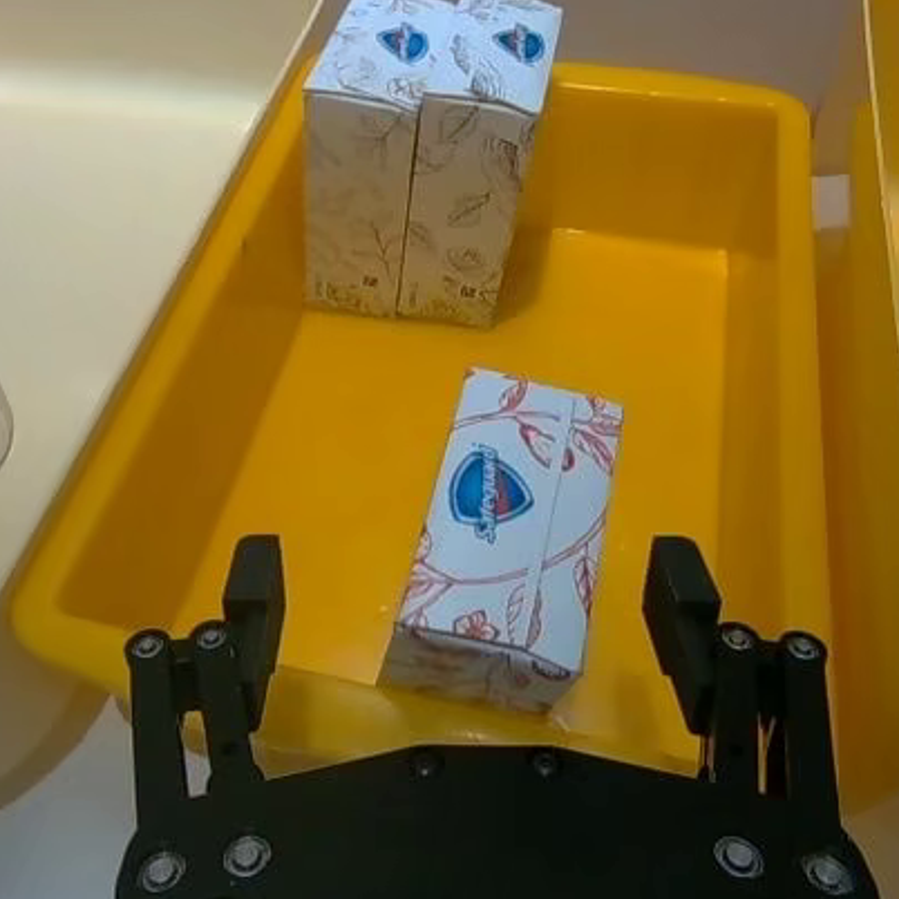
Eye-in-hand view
In the real world, how long is the lone carton?
A. 0.025 m B. 0.065 m C. 0.040 m
B.
Give your best guess for how wide the lone carton is.
A. 0.034 m B. 0.016 m C. 0.072 m
A.
